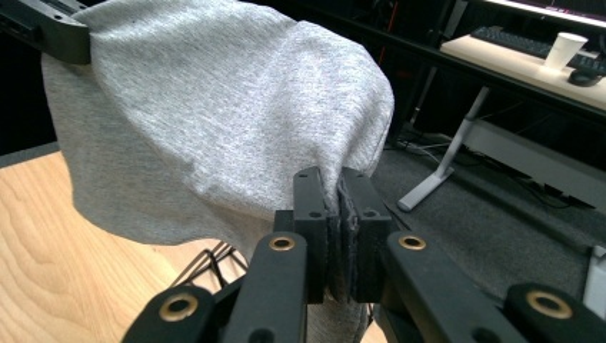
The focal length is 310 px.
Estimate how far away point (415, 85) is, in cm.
176.3
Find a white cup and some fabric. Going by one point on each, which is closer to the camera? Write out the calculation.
White cup: pixel (565, 47), depth ≈ 91.7 cm
Fabric: pixel (215, 129), depth ≈ 16.6 cm
Depths: 16.6 < 91.7
Closer to the camera: fabric
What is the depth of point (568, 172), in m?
1.262
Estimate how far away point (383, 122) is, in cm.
14.3
